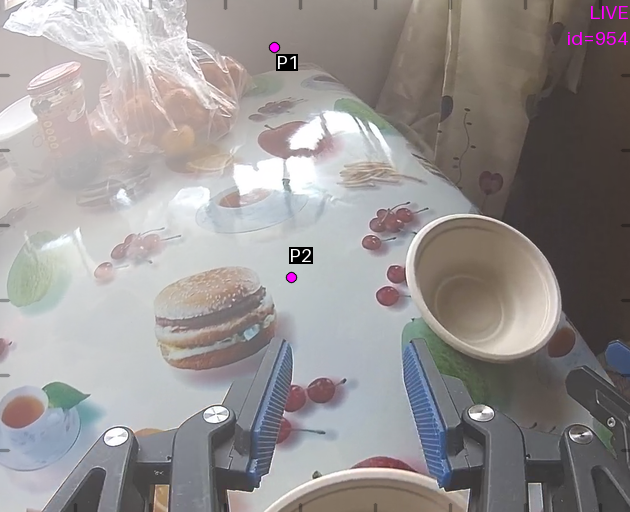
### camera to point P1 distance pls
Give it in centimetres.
53.9 cm.

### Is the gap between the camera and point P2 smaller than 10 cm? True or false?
False.

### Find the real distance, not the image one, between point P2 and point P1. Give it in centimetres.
47.3 cm.

